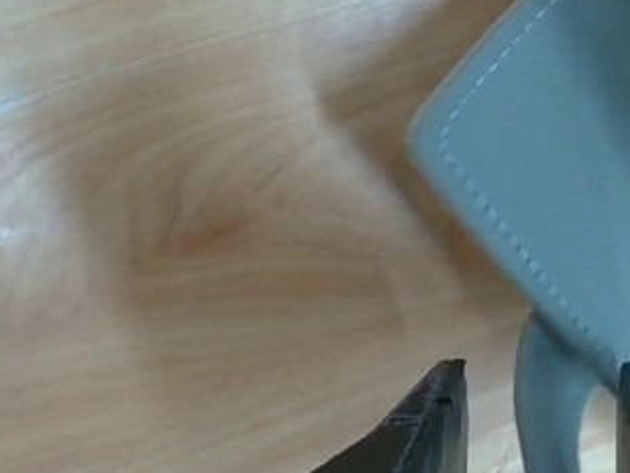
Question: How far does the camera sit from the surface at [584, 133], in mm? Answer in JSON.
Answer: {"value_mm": 137}

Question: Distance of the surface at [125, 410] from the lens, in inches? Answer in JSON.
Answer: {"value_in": 6.0}

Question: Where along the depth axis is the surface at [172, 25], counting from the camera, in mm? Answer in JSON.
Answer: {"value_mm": 138}

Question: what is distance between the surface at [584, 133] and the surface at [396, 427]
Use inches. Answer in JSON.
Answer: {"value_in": 2.3}

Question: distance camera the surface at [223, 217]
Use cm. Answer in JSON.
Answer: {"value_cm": 14.6}

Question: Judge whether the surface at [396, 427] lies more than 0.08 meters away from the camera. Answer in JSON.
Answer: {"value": true}

